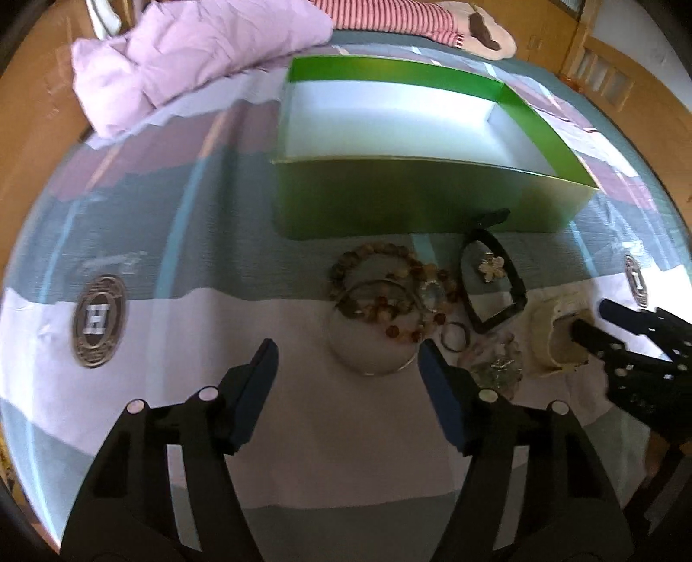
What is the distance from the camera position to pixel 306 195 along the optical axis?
14.9 centimetres

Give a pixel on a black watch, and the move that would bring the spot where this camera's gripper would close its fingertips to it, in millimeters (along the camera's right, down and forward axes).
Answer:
(493, 281), offset (113, -29, 50)

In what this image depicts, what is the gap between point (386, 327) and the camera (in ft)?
0.531

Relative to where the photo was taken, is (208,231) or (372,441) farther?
(208,231)

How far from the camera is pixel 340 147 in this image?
237 millimetres

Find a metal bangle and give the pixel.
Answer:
(368, 341)

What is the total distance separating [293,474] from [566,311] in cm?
22.6

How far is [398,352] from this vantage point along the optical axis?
155 millimetres

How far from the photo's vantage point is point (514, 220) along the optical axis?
0.189 m

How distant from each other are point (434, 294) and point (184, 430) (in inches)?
6.33

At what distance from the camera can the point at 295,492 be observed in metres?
0.111

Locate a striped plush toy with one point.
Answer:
(432,21)

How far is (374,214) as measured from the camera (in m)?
0.171

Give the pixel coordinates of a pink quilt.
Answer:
(186, 52)

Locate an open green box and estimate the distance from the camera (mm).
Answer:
[389, 194], 155 mm

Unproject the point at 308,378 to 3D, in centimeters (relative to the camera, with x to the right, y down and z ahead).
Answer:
(-2.1, 6.0, 14.5)

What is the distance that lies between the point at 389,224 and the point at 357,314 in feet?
0.220

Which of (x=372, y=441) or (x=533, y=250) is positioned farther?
(x=533, y=250)

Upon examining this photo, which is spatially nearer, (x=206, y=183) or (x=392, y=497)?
(x=392, y=497)

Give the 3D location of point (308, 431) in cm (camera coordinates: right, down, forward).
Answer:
(-2.1, 8.9, 13.0)

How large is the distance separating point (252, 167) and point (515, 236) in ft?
0.818

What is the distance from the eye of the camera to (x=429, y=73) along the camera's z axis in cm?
23.8

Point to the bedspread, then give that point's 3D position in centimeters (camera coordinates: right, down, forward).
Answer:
[129, 215], at (-21.3, -5.8, 19.3)
